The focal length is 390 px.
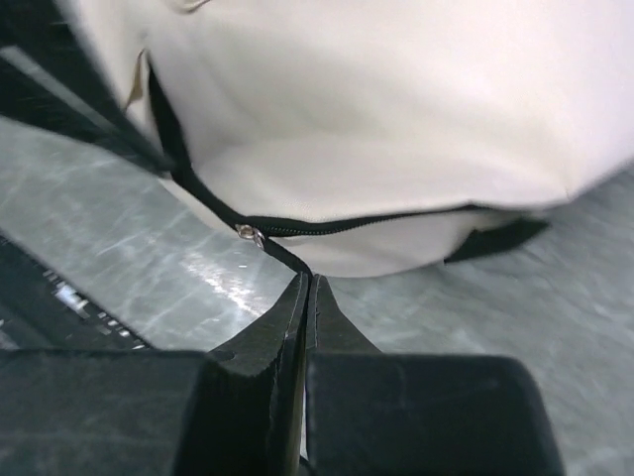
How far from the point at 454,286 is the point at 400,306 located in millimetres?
40

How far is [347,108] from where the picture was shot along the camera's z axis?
0.221 meters

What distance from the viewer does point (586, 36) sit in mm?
187

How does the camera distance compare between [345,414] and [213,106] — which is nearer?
[345,414]

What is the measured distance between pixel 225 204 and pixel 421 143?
12.1cm

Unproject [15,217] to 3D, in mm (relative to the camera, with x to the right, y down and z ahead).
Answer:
(-264, -16, 328)

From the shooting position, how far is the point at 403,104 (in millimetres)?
209

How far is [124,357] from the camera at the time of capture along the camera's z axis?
34 millimetres

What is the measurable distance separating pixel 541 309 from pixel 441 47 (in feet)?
0.590

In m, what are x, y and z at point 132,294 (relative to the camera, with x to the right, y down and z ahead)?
(-0.151, 0.045, 0.304)

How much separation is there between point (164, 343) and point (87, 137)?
0.626 feet

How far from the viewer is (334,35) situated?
0.713 feet

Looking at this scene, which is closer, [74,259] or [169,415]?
[169,415]

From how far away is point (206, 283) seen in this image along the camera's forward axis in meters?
0.296

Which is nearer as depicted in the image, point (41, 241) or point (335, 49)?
point (335, 49)

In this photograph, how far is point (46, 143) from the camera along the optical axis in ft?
1.089

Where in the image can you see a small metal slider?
(250, 235)

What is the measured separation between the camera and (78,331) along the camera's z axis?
1.003 feet
